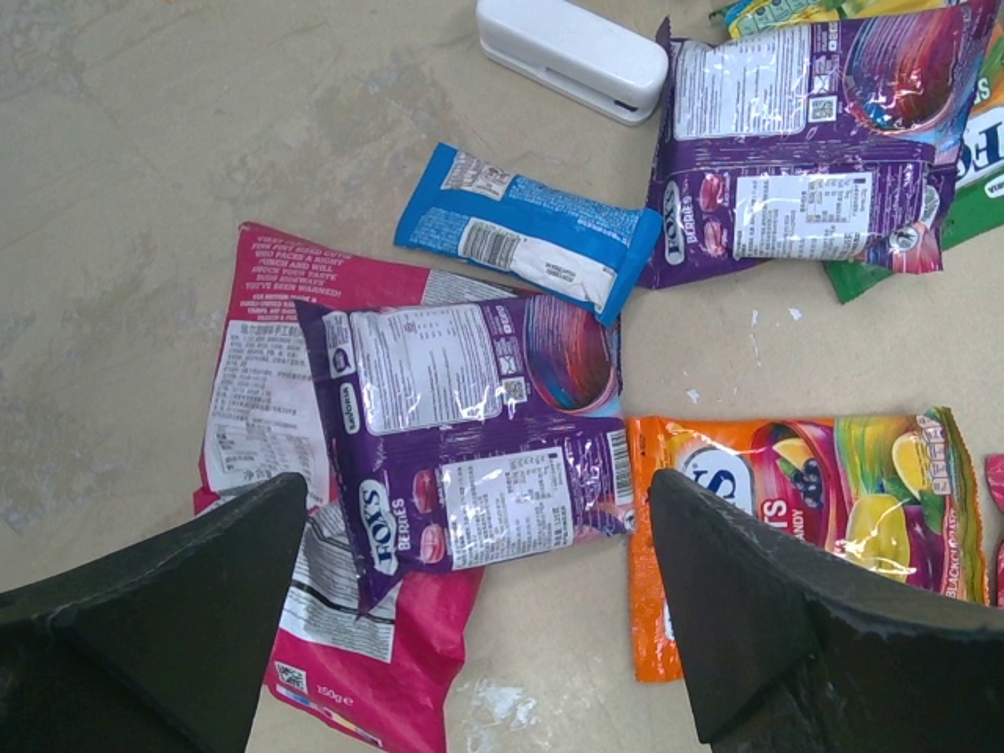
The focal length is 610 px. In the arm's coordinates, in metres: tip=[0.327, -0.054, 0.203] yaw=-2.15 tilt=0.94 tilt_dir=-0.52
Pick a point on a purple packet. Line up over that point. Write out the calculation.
Purple packet: at (472, 419)
Going straight down, the gripper lands at: (513, 466)
Offset right in the picture ≈ -0.019 m
Offset up in the picture ≈ 0.021 m
Picture right, in the arm's axes = (cos(yaw), sin(yaw)) = (cos(-2.15), sin(-2.15)) = (-0.547, -0.837)
Picture up, in the arm's axes = (-sin(yaw), cos(yaw)) = (0.837, -0.547)
Move = offset right × picture right + offset up × picture up = -0.019 × (-0.547, -0.837) + 0.021 × (0.837, -0.547) = (0.028, 0.004) m
Goal = tip + move = (0.327, -0.054) + (0.028, 0.004) = (0.355, -0.050) m
Distance to move = √(0.028² + 0.004²) = 0.028 m
Lined up already (within 0.02 m)? 0.028 ≥ 0.02, so no
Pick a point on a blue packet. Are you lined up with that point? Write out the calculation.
Blue packet: at (493, 218)
Going straight down, the gripper lands at: (513, 466)
Offset right in the picture ≈ -0.012 m
Offset up in the picture ≈ 0.126 m
Picture right, in the arm's axes = (cos(yaw), sin(yaw)) = (cos(-2.15), sin(-2.15)) = (-0.547, -0.837)
Picture up, in the arm's axes = (-sin(yaw), cos(yaw)) = (0.837, -0.547)
Move = offset right × picture right + offset up × picture up = -0.012 × (-0.547, -0.837) + 0.126 × (0.837, -0.547) = (0.112, -0.059) m
Goal = tip + move = (0.327, -0.054) + (0.112, -0.059) = (0.439, -0.113) m
Distance to move = √(0.112² + (-0.059)²) = 0.127 m
Lined up (within 0.02 m)? 0.127 ≥ 0.02, so no
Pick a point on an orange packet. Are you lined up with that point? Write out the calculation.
Orange packet: at (876, 490)
Going straight down, the gripper lands at: (513, 466)
Offset right in the picture ≈ 0.176 m
Offset up in the picture ≈ -0.012 m
Picture right, in the arm's axes = (cos(yaw), sin(yaw)) = (cos(-2.15), sin(-2.15)) = (-0.547, -0.837)
Picture up, in the arm's axes = (-sin(yaw), cos(yaw)) = (0.837, -0.547)
Move = offset right × picture right + offset up × picture up = 0.176 × (-0.547, -0.837) + (-0.012) × (0.837, -0.547) = (-0.106, -0.141) m
Goal = tip + move = (0.327, -0.054) + (-0.106, -0.141) = (0.221, -0.195) m
Distance to move = √((-0.106)² + (-0.141)²) = 0.176 m
Lined up (within 0.02 m)? 0.176 ≥ 0.02, so no
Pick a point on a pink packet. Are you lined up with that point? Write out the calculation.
Pink packet: at (374, 675)
Going straight down, the gripper lands at: (513, 466)
Offset right in the picture ≈ -0.055 m
Offset up in the picture ≈ -0.085 m
Picture right, in the arm's axes = (cos(yaw), sin(yaw)) = (cos(-2.15), sin(-2.15)) = (-0.547, -0.837)
Picture up, in the arm's axes = (-sin(yaw), cos(yaw)) = (0.837, -0.547)
Move = offset right × picture right + offset up × picture up = -0.055 × (-0.547, -0.837) + (-0.085) × (0.837, -0.547) = (-0.041, 0.093) m
Goal = tip + move = (0.327, -0.054) + (-0.041, 0.093) = (0.286, 0.039) m
Distance to move = √((-0.041)² + 0.093²) = 0.102 m
Lined up (within 0.02 m)? 0.102 ≥ 0.02, so no
